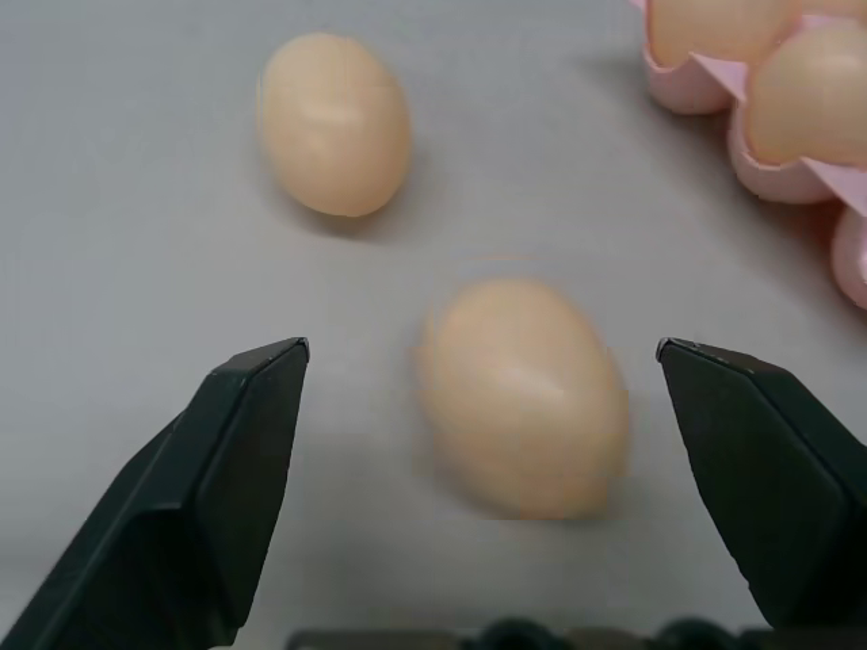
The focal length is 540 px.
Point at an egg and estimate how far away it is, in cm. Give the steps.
Position in the image: (335, 129)
Edge pixels: (334, 35), (334, 214)
Apparent span = 214 - 35 = 179 px
Actual span ≈ 4.2 cm
Distance = focal length · actual span / apparent span = 540 · 4.2 / 179 = 12.7 cm
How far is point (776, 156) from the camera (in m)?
0.14
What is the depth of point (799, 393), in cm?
7.2
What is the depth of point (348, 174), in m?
0.12
